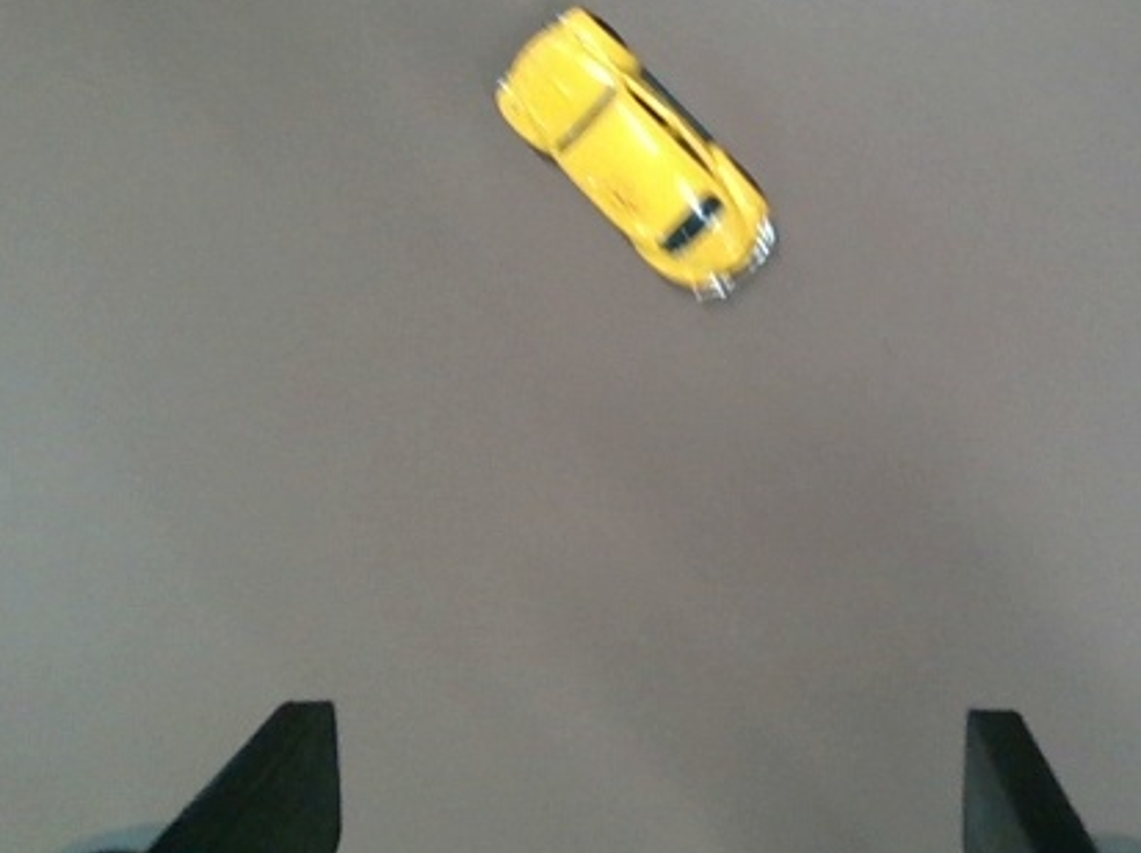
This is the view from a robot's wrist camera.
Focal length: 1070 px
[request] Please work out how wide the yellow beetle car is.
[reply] 4.3 centimeters.
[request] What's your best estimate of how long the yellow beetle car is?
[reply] 10.9 centimeters.
